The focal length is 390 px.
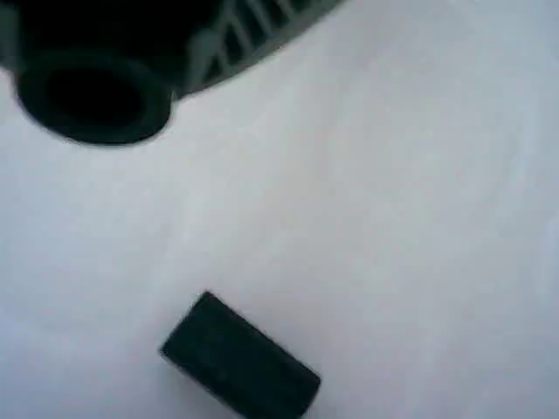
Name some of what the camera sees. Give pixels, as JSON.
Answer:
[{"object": "black sleeve", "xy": [92, 100]}]

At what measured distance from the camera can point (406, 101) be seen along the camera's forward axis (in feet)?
0.719

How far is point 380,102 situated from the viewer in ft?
0.718

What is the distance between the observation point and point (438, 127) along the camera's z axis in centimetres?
22.2

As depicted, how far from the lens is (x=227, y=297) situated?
242 millimetres

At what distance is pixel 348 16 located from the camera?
0.208 metres

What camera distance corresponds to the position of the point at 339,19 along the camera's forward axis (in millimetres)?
208

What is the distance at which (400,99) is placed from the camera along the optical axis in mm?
219
